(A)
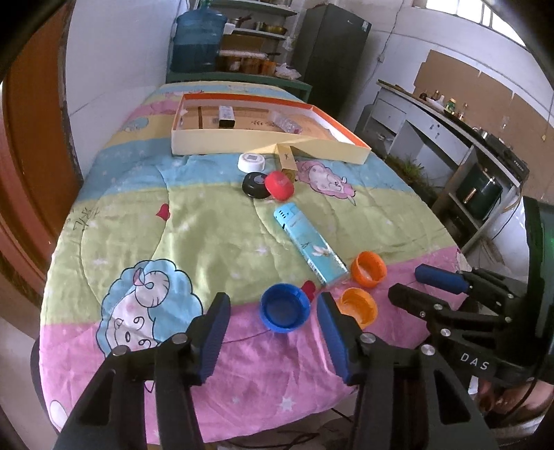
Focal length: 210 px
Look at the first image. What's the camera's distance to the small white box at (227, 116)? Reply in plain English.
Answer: Maybe 290 millimeters.
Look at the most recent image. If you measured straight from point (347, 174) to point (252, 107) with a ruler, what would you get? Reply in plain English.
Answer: roughly 271 millimeters
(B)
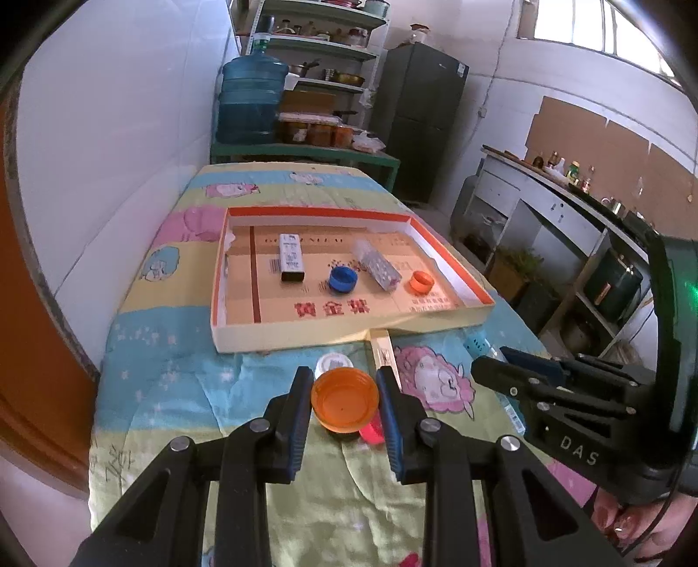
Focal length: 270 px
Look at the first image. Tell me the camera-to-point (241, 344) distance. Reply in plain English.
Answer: Looks like 113 millimeters.
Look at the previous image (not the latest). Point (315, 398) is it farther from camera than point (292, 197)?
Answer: No
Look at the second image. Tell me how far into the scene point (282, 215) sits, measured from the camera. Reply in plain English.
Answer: 363 millimeters or so.
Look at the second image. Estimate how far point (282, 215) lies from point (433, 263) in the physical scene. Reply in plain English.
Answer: That's roughly 231 millimeters.
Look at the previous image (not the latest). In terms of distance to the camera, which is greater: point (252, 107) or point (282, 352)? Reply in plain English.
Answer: Point (252, 107) sits farther back.
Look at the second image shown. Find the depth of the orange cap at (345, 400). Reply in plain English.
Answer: The orange cap at (345, 400) sits about 112 millimeters away.
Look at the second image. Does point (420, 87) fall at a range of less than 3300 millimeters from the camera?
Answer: Yes
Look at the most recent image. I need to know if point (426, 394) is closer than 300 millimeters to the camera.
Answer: Yes
